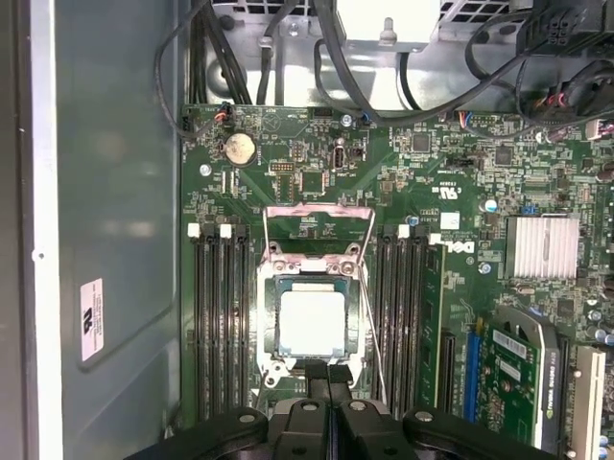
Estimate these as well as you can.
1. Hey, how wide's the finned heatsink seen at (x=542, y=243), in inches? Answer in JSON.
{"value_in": 1.9}
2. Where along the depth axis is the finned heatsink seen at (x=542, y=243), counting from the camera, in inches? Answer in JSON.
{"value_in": 10.1}
